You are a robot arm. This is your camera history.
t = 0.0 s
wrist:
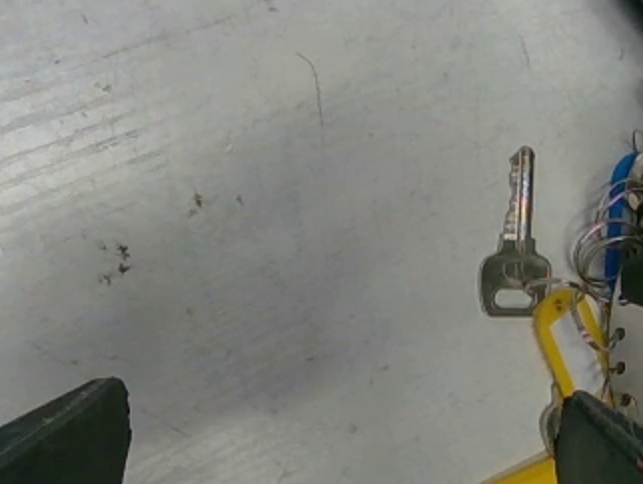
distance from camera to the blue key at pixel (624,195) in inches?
9.9 inches
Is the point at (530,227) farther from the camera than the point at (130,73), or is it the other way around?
The point at (530,227)
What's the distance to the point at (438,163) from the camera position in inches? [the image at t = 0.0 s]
9.3 inches
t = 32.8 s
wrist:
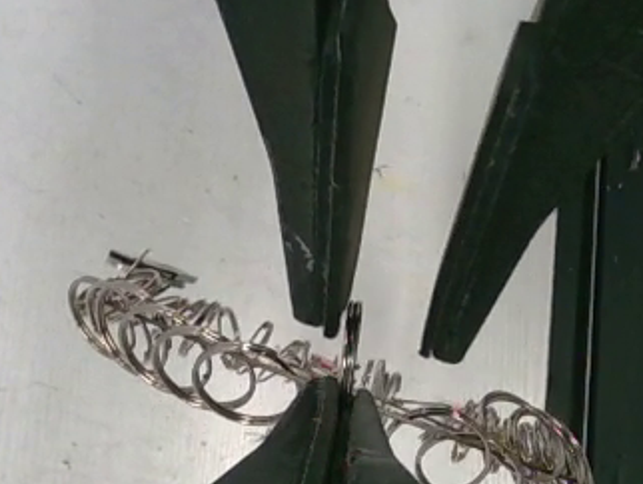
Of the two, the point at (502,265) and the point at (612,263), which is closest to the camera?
The point at (502,265)
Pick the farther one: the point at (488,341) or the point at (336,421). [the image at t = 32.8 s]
The point at (488,341)
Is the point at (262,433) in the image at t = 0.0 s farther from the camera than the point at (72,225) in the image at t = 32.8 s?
No
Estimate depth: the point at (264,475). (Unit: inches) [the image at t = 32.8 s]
3.8 inches
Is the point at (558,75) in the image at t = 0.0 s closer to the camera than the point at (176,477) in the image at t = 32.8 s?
Yes
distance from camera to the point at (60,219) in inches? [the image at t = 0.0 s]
8.1 inches
